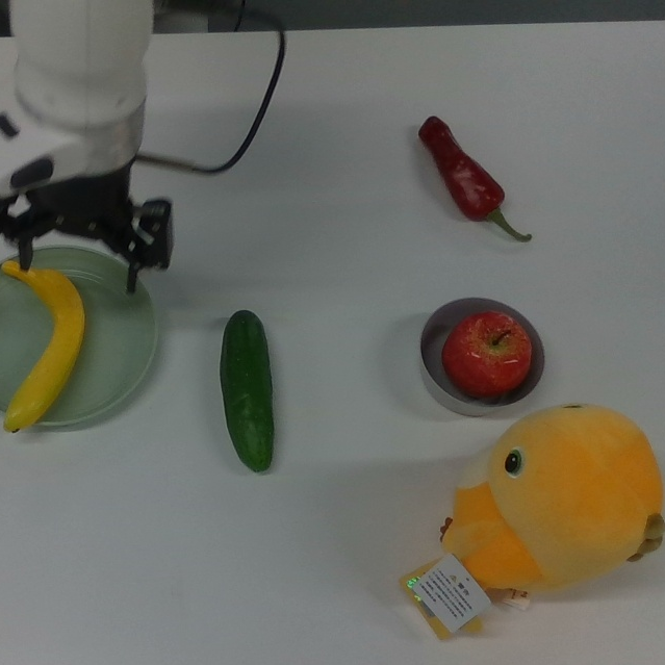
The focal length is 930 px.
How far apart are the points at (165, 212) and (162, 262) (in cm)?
4.6
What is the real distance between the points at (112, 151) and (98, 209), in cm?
6.2
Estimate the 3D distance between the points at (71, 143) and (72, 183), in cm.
5.2
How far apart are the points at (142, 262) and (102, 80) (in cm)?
20.3
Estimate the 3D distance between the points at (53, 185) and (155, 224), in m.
0.088
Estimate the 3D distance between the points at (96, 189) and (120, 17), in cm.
14.8
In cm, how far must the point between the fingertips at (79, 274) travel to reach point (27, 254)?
4.8
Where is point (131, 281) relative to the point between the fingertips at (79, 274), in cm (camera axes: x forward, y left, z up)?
-2.0, -4.7, -0.8
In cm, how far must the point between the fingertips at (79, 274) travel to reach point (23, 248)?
5.7
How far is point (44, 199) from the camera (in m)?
0.677
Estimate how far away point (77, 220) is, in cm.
72.4
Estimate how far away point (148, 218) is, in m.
0.719
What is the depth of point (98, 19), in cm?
53.1
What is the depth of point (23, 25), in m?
0.549
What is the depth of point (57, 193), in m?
0.664
